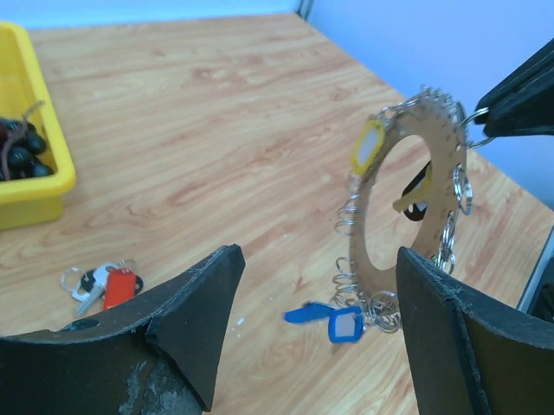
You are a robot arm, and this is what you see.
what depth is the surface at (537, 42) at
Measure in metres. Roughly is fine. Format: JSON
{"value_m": 0.60}
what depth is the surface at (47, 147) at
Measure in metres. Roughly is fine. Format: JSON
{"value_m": 0.36}
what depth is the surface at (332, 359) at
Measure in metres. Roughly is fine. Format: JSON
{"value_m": 0.34}
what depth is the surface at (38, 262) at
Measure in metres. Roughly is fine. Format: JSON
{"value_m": 0.34}
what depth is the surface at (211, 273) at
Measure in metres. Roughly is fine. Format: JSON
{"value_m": 0.12}
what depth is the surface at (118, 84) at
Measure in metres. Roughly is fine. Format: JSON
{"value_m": 0.52}
